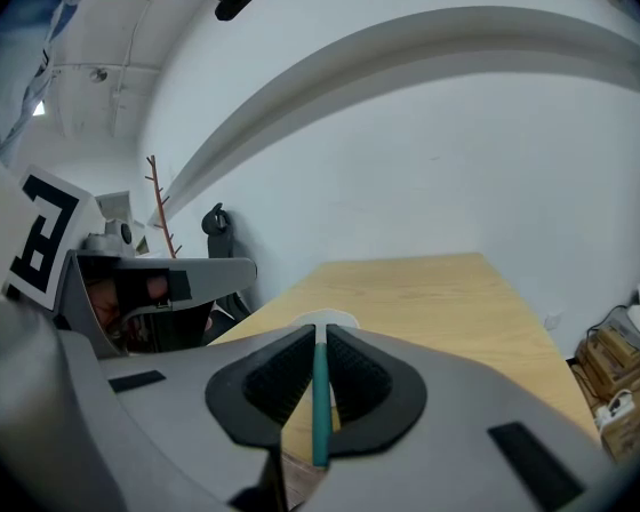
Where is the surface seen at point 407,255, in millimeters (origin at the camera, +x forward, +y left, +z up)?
(592, -320, -2)

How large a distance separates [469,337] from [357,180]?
0.569 m

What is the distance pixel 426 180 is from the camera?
1.564 ft

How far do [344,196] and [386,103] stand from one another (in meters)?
0.375

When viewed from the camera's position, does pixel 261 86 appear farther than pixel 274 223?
No

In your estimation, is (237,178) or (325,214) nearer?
(325,214)

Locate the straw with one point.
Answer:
(320,407)

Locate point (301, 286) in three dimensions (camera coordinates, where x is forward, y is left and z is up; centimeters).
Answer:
(58.2, 6.4, -10.4)

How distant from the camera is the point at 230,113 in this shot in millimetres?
575

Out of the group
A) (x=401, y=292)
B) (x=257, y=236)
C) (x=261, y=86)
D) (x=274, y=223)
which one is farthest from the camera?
(x=257, y=236)

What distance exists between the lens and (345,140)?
1.818 ft

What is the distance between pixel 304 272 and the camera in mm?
867

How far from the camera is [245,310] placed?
118.3cm

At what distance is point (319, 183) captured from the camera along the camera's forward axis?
0.664m

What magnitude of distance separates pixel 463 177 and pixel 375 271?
16.68 inches

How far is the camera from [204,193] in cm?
112.3

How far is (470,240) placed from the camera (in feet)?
1.533

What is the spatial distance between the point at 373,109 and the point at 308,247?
62.9 cm
